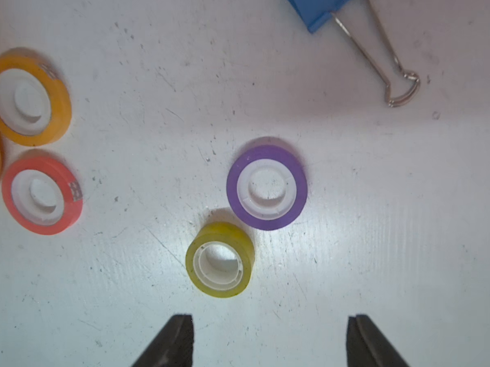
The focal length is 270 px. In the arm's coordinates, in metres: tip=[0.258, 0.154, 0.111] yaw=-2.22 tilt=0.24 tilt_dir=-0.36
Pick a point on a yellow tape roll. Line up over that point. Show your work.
Yellow tape roll: pixel (221, 254)
Where the gripper would land: (290, 219)
Gap right in the image ≈ -0.051 m
Gap up in the image ≈ -0.031 m
Image right, in the arm's axes = (cos(yaw), sin(yaw)) = (cos(-2.22), sin(-2.22)) = (-0.605, -0.797)
Image up, in the arm's axes = (-sin(yaw), cos(yaw)) = (0.797, -0.605)
Move = gap right × image right + gap up × image up = -0.051 × (-0.605, -0.797) + (-0.031) × (0.797, -0.605) = (0.006, 0.059) m
Goal = tip + move = (0.258, 0.154) + (0.006, 0.059) = (0.264, 0.213) m
Length of the move = √(0.006² + 0.059²) = 0.059 m
Lined up already (within 0.02 m)? 0.059 ≥ 0.02, so no
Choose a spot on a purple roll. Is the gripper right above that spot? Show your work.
Purple roll: pixel (268, 214)
Where the gripper would land: (290, 219)
Gap right in the image ≈ -0.015 m
Gap up in the image ≈ 0.002 m
Image right, in the arm's axes = (cos(yaw), sin(yaw)) = (cos(-2.22), sin(-2.22)) = (-0.605, -0.797)
Image up, in the arm's axes = (-sin(yaw), cos(yaw)) = (0.797, -0.605)
Move = gap right × image right + gap up × image up = -0.015 × (-0.605, -0.797) + 0.002 × (0.797, -0.605) = (0.011, 0.011) m
Goal = tip + move = (0.258, 0.154) + (0.011, 0.011) = (0.269, 0.165) m
Length of the move = √(0.011² + 0.011²) = 0.016 m
Lined up (within 0.02 m)? 0.016 < 0.02, so yes
